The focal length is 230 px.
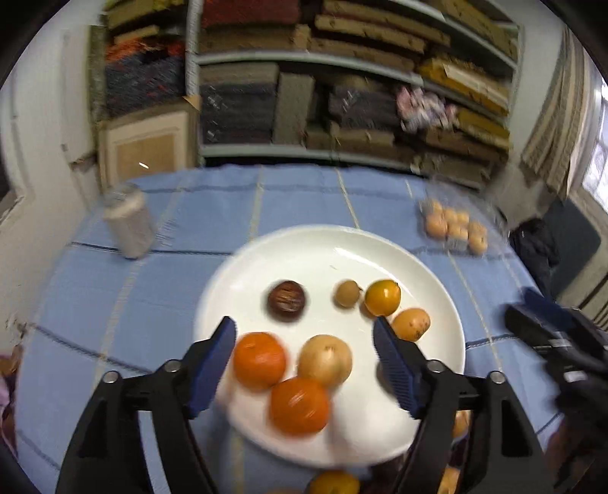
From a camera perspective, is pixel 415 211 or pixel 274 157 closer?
pixel 415 211

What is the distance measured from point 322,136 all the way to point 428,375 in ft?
4.015

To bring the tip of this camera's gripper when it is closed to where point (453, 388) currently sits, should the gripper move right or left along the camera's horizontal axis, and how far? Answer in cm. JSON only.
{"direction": "right", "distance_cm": 5.1}

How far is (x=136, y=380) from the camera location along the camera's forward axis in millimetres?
63

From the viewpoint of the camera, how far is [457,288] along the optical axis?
0.932 ft

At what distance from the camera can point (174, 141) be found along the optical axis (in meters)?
0.902

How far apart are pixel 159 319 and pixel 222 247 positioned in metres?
0.126

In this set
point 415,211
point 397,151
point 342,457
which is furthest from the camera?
point 397,151

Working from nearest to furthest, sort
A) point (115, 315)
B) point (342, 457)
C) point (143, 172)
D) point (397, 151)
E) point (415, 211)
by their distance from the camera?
point (342, 457), point (115, 315), point (415, 211), point (143, 172), point (397, 151)

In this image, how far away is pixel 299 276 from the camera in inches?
10.39

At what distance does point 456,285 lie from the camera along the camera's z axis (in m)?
0.289

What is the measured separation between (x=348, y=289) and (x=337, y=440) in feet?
0.475

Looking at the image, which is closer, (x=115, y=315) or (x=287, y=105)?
(x=115, y=315)

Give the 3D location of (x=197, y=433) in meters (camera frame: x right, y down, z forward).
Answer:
(-0.091, 0.147, 0.140)

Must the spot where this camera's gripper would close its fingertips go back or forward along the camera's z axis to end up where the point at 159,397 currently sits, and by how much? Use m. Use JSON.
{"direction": "back", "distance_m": 0.077}

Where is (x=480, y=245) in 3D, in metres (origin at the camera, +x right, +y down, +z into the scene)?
(0.312, -0.023, 0.332)

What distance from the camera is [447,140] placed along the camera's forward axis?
0.963 meters

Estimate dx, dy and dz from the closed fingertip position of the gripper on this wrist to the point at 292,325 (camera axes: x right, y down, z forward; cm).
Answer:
(-1.2, 3.0, 9.3)

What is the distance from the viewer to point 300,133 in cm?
110.2

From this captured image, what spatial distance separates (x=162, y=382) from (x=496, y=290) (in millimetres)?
428

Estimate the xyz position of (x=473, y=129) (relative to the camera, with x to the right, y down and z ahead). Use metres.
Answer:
(0.949, -0.730, 0.911)

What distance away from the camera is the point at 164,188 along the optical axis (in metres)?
0.388

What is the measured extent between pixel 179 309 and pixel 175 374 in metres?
0.183

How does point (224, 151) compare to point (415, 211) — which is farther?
point (224, 151)

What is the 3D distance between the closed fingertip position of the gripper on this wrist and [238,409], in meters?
0.087

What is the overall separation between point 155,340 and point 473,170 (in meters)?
1.641

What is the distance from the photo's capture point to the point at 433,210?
1.182 feet
